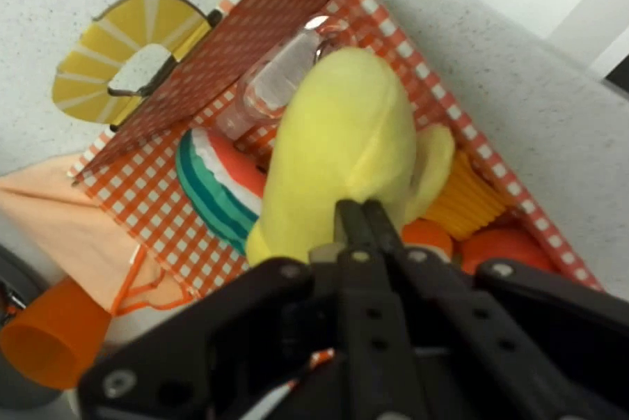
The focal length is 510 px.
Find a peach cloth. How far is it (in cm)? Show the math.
Pixel: (54, 213)
Edges: (25, 168), (137, 308)
Size in the image = √((137 − 25)² + (308 − 168)²) = 179 px
Actual size ≈ 14.9 cm
Distance = focal length × actual size / size in the image = 510 × 14.9 / 179 = 42.5 cm
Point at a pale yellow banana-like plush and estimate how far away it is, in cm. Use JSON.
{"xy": [345, 149], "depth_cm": 16.2}
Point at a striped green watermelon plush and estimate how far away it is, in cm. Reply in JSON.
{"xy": [221, 178], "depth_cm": 28.2}
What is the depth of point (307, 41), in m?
0.282
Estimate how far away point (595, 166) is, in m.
0.295
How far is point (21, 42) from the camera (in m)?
0.359
